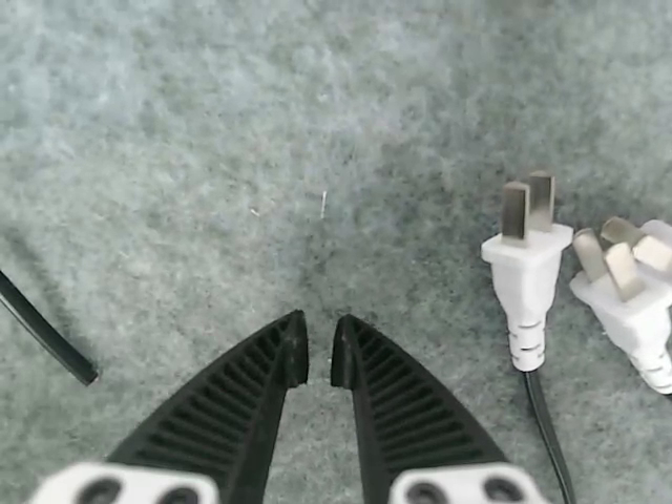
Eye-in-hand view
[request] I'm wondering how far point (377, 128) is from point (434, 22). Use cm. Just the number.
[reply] 3.0
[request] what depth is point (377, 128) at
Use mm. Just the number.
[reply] 124
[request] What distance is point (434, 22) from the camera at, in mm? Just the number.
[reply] 121
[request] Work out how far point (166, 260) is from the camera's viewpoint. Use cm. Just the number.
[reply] 12.6
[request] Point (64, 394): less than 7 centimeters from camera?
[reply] nope
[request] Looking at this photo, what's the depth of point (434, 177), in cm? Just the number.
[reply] 12.7
